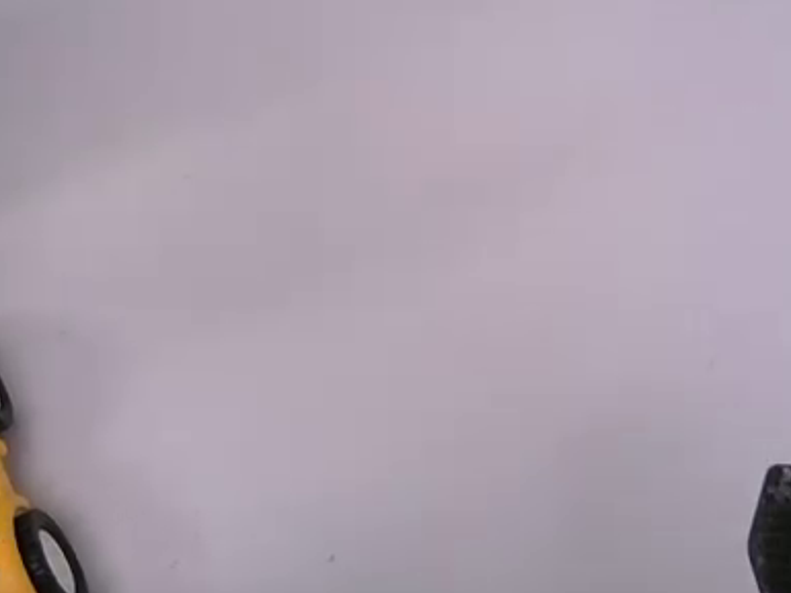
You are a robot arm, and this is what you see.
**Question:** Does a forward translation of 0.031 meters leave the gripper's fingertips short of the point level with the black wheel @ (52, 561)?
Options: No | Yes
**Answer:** Yes

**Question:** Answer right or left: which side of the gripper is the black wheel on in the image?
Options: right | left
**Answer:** left

